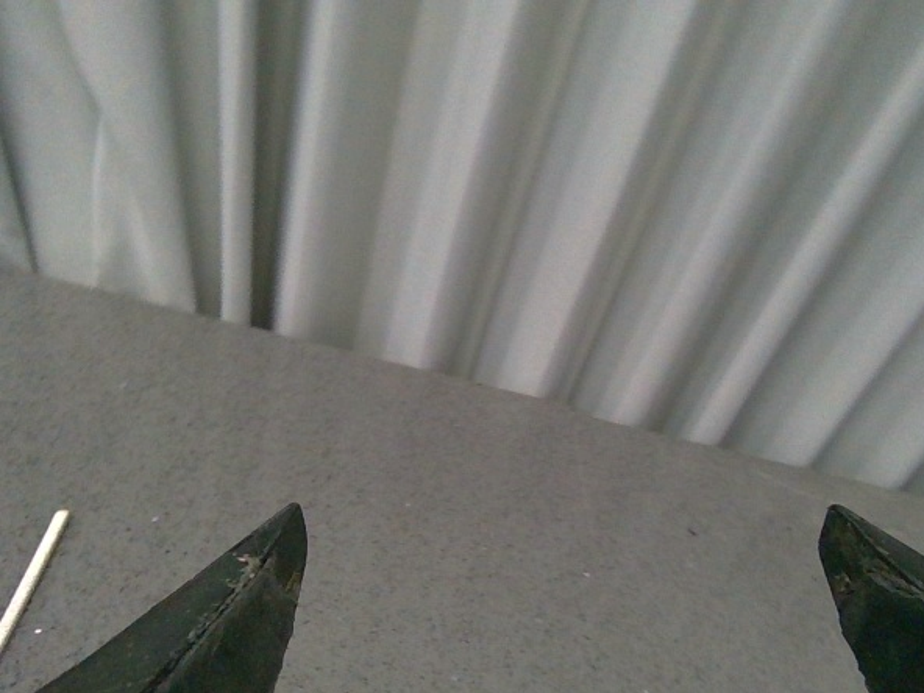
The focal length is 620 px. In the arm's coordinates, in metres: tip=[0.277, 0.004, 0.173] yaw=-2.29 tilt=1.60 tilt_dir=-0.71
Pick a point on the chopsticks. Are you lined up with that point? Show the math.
Chopsticks: at (35, 579)
Going straight down, the gripper lands: below the picture
Offset right in the picture ≈ -0.217 m
Offset up in the picture ≈ 0.181 m
Picture right, in the arm's axes = (cos(yaw), sin(yaw)) = (cos(-2.29), sin(-2.29)) = (-0.659, -0.752)
Picture up, in the arm's axes = (-sin(yaw), cos(yaw)) = (0.752, -0.659)
Move = offset right · picture right + offset up · picture up = -0.217 · (-0.659, -0.752) + 0.181 · (0.752, -0.659) = (0.279, 0.044) m
Target = tip + move = (0.277, 0.004) + (0.279, 0.044) = (0.556, 0.048) m
Distance to move = √(0.279² + 0.044²) = 0.282 m
Lined up (within 0.02 m)? 0.282 ≥ 0.02, so no
